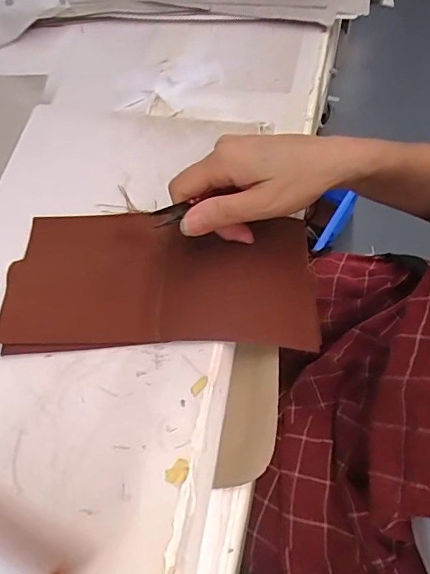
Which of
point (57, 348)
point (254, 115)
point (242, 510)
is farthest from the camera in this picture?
point (254, 115)

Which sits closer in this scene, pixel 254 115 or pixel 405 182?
pixel 405 182

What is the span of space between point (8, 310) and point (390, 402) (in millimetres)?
282

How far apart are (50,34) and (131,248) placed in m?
0.344

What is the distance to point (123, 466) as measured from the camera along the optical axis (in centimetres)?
30.2

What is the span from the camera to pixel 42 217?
0.393 meters

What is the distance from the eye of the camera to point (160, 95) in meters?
0.478

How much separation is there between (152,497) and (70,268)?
17.7cm

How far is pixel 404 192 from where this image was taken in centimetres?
38.0

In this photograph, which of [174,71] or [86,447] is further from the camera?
[174,71]

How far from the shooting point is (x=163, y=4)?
0.536m

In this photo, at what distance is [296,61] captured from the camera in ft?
1.546

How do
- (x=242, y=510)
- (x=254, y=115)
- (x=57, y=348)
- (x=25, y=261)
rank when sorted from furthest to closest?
(x=254, y=115) → (x=25, y=261) → (x=57, y=348) → (x=242, y=510)

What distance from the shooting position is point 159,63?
1.630 ft

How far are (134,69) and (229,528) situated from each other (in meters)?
0.440

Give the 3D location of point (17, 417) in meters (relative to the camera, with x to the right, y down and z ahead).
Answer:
(-0.128, 0.084, 0.327)

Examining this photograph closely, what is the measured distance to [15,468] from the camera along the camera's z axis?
312 mm

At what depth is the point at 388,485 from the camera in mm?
307

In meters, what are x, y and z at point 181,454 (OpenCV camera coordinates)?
(-0.019, 0.102, 0.299)

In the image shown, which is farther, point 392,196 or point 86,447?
point 392,196

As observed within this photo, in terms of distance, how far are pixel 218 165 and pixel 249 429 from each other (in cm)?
18.2

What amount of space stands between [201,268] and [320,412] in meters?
0.256

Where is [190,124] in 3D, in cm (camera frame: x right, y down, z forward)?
(-2.3, -15.2, 42.6)
